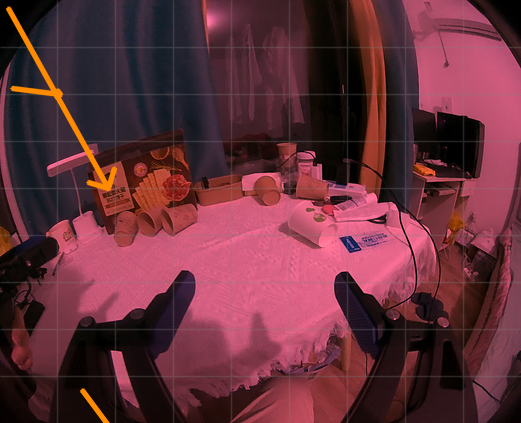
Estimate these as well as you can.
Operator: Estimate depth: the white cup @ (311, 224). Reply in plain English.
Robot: Looks like 36.9 cm.
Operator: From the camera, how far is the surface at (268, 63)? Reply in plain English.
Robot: It's roughly 114.7 cm from the lens.
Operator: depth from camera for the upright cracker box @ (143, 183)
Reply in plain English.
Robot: Looks like 50.5 cm.
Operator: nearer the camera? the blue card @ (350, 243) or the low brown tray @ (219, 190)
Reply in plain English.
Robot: The blue card, by the look of it.
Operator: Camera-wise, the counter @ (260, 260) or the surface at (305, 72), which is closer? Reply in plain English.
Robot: The counter @ (260, 260), it seems.
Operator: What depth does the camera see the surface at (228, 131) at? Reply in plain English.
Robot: It's roughly 112.0 cm from the lens.
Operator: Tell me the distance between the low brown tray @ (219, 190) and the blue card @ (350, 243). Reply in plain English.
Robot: Around 42.1 cm.
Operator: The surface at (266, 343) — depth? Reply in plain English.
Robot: Around 21.9 cm.
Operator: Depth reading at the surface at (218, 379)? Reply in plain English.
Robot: 19.9 cm from the camera.
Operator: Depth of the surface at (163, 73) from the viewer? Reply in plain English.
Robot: Approximately 47.0 cm.
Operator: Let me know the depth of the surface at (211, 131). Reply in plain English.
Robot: The camera is 59.9 cm from the surface at (211, 131).
